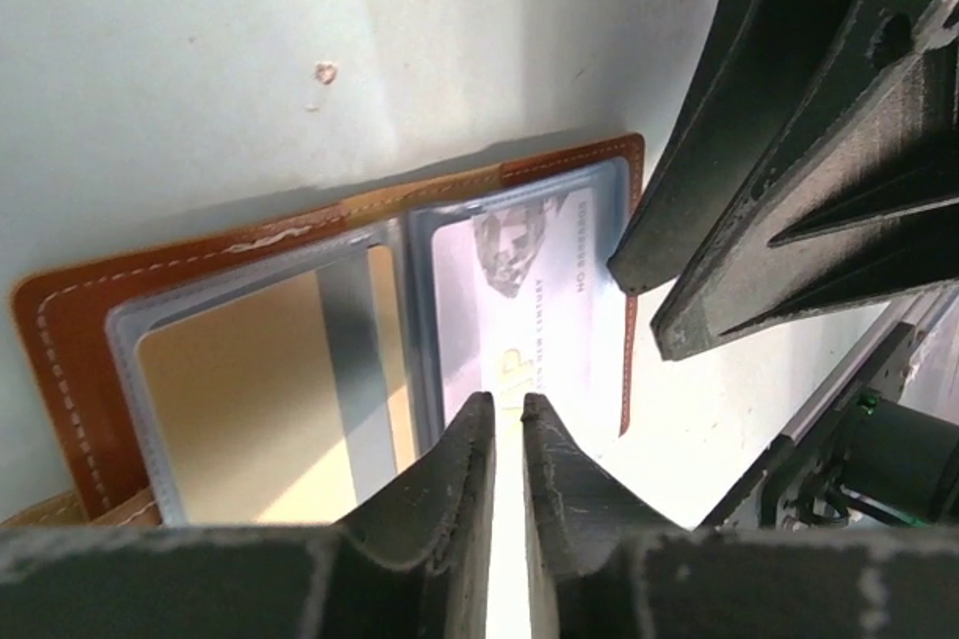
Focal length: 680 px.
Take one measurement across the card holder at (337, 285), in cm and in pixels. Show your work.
Real size ≈ 14.0 cm
Opposite edges: (55, 428), (615, 289)
Apparent size = √((615 − 55)² + (428 − 289)²) = 577 px
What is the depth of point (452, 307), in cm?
15.2
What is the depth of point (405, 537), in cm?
7.2
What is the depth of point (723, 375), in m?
0.295
